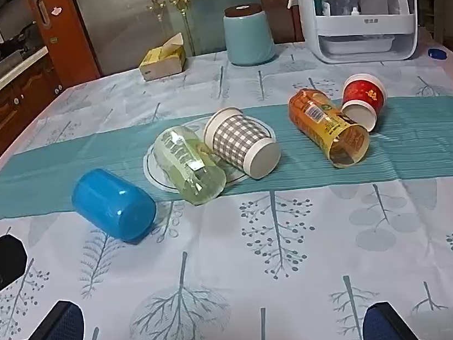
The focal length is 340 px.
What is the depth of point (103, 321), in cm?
40.0
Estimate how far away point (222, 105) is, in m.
0.755
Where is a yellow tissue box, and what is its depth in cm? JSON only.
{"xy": [164, 61], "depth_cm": 94.7}
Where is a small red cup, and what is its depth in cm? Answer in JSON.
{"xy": [365, 91], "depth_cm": 54.1}
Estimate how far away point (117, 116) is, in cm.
83.8
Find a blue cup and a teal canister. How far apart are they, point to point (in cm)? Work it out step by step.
Blue cup: pixel (112, 203), depth ≈ 46.0 cm
Teal canister: pixel (249, 41), depth ≈ 85.5 cm
Gap in the image plane ≈ 51.8 cm
Depth gap = 85.5 - 46.0 = 39.5 cm
Total distance = √(gap in the image plane² + depth gap²) = √(51.8² + 39.5²) = 65.1 cm
